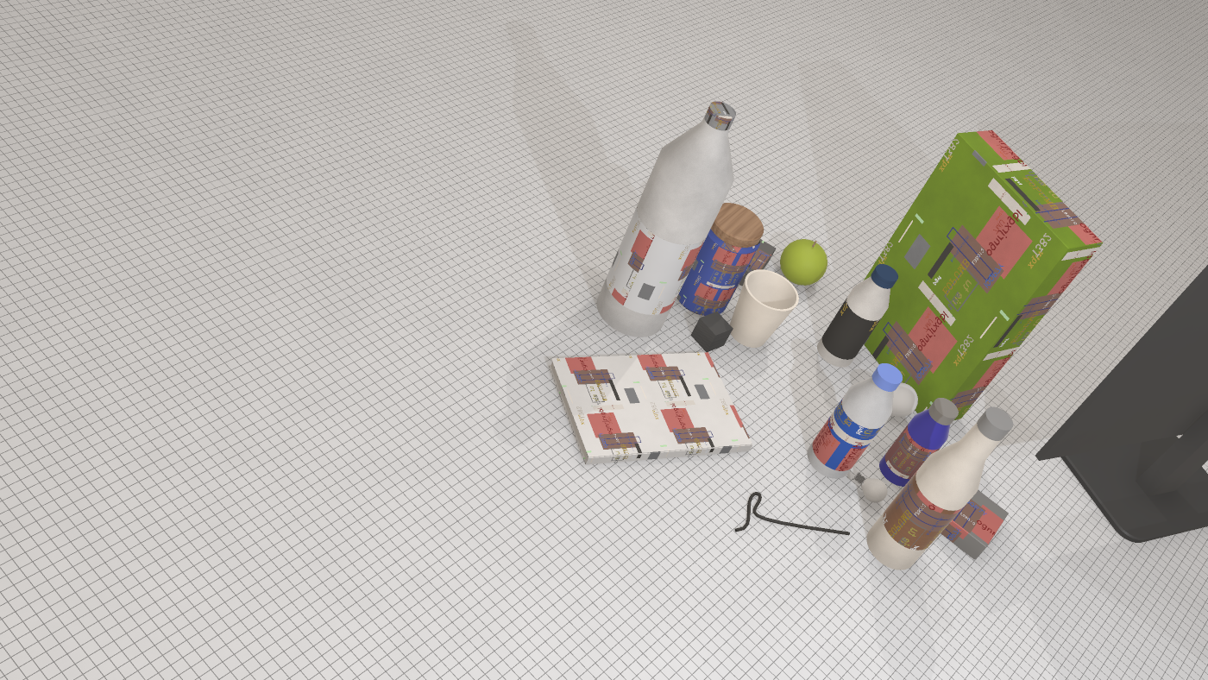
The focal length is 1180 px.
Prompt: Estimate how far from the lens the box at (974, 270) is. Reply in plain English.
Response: The box at (974, 270) lies at roughly 1.39 m from the camera.

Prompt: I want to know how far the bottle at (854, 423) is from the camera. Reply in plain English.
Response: From the viewpoint of this photo, the bottle at (854, 423) is 1.31 m away.

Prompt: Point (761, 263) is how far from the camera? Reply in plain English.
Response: The camera sees point (761, 263) at a depth of 1.57 m.

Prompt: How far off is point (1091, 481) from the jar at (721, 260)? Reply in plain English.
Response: The vector from the jar at (721, 260) to point (1091, 481) has a length of 0.55 m.

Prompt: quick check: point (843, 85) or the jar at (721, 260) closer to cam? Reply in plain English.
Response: Comparing point (843, 85) and the jar at (721, 260), the smaller distance from the camera belongs to the jar at (721, 260).

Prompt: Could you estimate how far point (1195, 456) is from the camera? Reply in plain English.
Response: The image puts point (1195, 456) at a depth of 1.46 m.

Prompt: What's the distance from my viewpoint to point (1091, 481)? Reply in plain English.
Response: Point (1091, 481) is at a depth of 1.50 m.

